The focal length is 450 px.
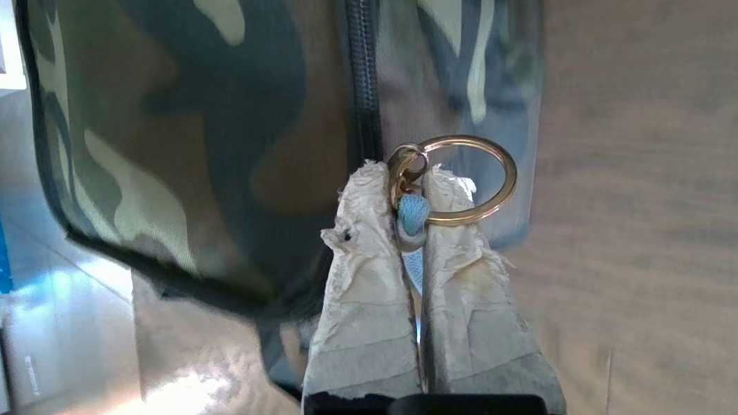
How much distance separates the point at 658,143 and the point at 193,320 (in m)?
0.58

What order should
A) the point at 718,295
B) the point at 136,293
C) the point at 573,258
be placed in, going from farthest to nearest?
1. the point at 136,293
2. the point at 573,258
3. the point at 718,295

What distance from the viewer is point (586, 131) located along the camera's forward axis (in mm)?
249

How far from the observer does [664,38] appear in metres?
0.22

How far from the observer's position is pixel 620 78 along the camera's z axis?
0.768 feet

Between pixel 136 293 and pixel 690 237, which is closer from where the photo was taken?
pixel 690 237

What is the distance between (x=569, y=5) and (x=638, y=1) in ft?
0.11

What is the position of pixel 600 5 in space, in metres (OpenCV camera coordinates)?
(0.122, -0.106, 0.235)

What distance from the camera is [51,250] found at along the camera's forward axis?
1120 mm

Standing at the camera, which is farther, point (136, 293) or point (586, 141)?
point (136, 293)

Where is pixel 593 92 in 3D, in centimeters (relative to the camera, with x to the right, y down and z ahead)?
(12.2, -6.2, 24.4)

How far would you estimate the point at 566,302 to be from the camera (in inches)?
10.59

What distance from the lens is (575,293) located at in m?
0.26

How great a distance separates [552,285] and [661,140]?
3.98 inches

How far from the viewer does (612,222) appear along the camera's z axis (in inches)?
9.69

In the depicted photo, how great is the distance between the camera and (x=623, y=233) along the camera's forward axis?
24.3cm
